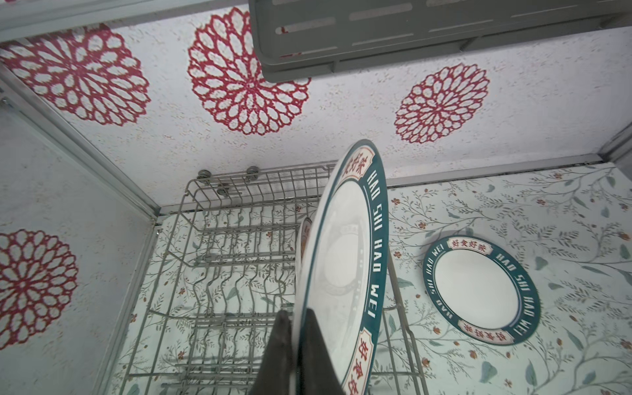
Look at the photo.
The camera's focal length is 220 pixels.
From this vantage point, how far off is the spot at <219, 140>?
482 millimeters
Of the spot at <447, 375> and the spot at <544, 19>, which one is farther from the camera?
The spot at <447, 375>
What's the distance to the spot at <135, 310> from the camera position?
480 millimeters
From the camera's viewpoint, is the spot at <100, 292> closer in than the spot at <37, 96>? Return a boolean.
False
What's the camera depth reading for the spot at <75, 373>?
426 millimeters
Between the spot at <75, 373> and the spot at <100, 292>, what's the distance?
136 millimeters
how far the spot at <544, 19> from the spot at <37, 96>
738 millimeters
